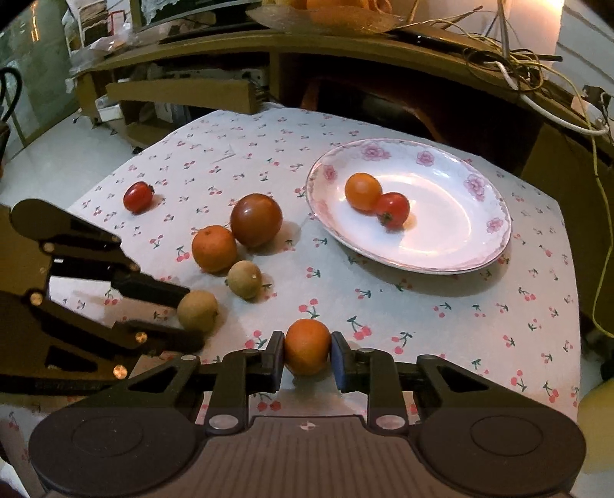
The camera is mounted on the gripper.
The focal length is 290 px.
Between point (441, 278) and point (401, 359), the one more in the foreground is point (401, 359).
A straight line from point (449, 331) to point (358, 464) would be 16.3 cm long.
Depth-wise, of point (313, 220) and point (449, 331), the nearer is point (449, 331).
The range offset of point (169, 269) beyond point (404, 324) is 3.6 cm.
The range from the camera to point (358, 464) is 4.1 cm.
